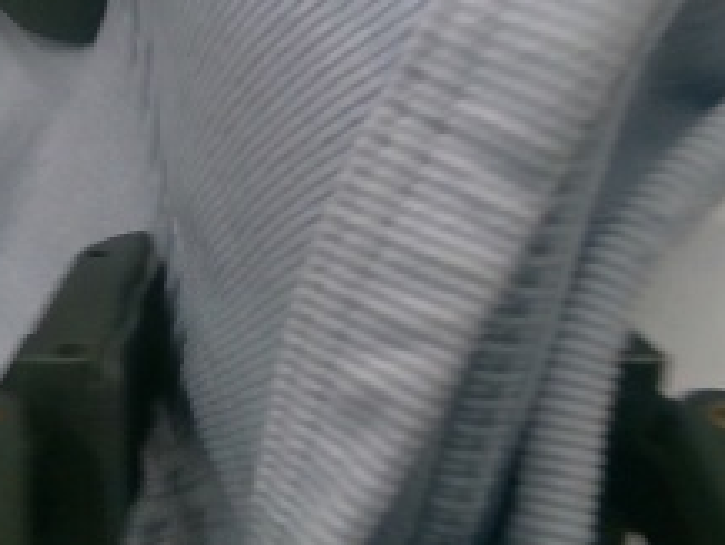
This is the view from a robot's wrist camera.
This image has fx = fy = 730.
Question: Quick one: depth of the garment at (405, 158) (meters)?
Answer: The garment at (405, 158) sits about 0.059 m away.

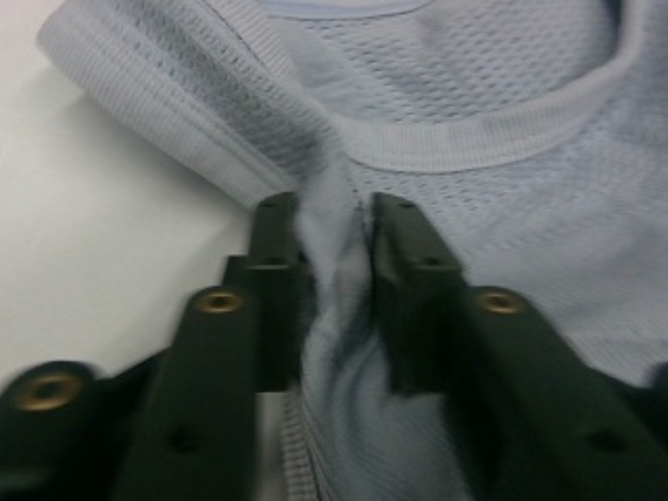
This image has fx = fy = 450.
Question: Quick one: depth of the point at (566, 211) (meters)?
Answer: The point at (566, 211) sits about 0.122 m away.

